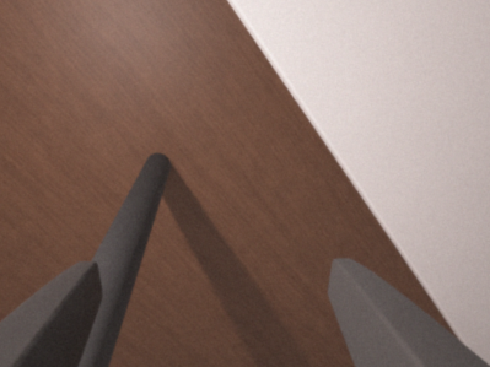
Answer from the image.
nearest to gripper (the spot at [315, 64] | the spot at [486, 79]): The spot at [315, 64]
